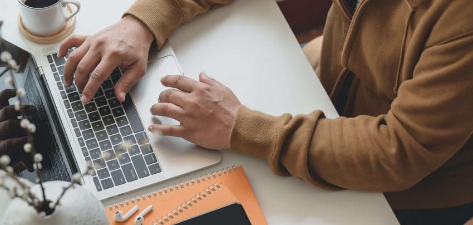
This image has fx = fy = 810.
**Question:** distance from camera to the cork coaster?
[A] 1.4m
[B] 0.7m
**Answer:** A

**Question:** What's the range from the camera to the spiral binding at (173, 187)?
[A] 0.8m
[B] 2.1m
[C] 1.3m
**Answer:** C

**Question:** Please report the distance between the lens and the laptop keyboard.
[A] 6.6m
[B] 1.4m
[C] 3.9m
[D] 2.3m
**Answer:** B

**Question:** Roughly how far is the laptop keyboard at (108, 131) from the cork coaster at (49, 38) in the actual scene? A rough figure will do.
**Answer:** 0.2m

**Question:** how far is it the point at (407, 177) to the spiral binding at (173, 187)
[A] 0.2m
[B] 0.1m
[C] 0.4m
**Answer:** C

